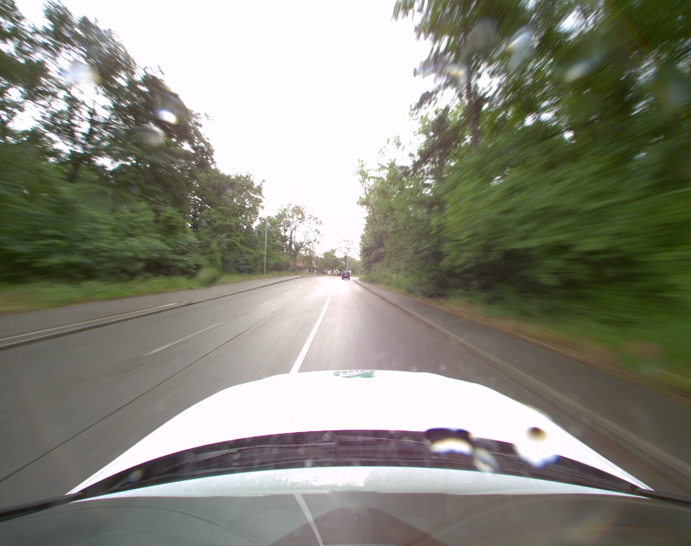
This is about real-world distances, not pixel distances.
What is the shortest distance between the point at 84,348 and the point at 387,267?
2505cm

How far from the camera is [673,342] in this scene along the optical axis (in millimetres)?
3200

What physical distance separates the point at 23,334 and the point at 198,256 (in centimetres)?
1537

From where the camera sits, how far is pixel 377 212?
13884 mm

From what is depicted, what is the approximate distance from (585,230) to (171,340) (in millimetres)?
8587

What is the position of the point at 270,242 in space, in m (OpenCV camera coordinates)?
(-11.41, -4.56, 39.81)

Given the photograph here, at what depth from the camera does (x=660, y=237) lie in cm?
448

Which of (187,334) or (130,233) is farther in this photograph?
(130,233)

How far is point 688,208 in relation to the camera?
4.29 m

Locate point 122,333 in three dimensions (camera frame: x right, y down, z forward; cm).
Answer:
(-542, 146, 645)

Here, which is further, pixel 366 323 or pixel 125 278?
pixel 125 278

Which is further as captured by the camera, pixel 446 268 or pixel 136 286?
pixel 136 286

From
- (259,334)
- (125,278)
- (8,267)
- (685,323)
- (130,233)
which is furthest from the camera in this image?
(130,233)

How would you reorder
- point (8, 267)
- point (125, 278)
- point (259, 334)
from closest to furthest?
point (259, 334) < point (8, 267) < point (125, 278)

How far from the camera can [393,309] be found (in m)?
10.6

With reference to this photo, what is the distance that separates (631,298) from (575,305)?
0.74m

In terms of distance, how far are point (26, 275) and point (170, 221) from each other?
8090 mm

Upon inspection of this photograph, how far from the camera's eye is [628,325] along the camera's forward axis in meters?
4.19

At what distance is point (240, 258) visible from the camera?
31.3 meters

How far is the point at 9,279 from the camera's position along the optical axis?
35.2 feet

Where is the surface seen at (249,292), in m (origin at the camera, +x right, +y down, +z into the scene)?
(-6.37, 1.26, 17.38)

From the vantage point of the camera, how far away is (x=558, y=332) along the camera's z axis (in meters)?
4.79

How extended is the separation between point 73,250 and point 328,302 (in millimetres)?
11440
